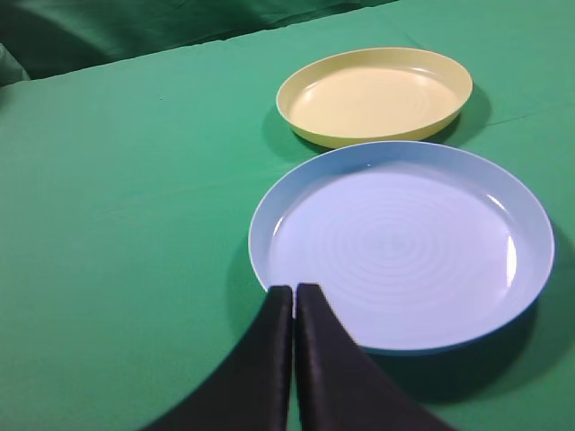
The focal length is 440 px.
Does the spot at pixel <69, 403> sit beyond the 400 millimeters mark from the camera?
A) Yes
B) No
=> B) No
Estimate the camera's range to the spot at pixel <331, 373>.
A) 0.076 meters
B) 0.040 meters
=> A) 0.076 meters
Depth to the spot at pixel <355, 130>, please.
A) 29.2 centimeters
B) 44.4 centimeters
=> B) 44.4 centimeters
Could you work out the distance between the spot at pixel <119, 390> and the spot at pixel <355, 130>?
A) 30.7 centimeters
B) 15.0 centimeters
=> A) 30.7 centimeters
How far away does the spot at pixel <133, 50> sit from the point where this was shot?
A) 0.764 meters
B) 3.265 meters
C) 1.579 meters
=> A) 0.764 meters
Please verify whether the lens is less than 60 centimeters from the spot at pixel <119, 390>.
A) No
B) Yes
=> B) Yes
